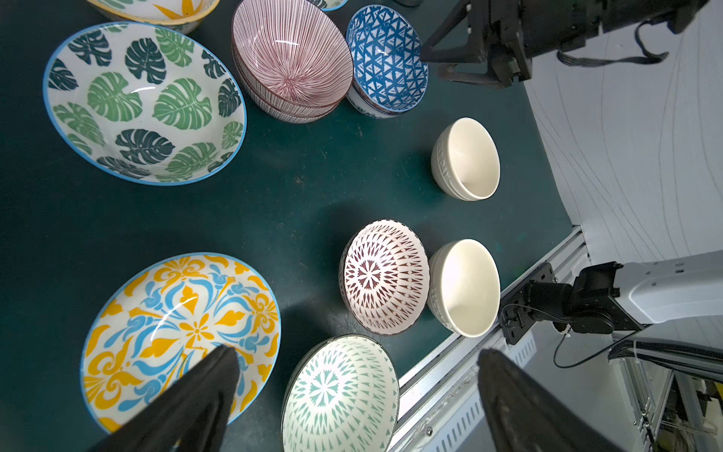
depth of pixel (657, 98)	48.3 cm
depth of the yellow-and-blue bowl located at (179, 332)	21.1 cm
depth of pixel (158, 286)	18.9 cm
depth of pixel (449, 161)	33.6 cm
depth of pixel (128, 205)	21.5 cm
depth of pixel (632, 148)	52.6 cm
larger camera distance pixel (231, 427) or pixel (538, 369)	pixel (538, 369)
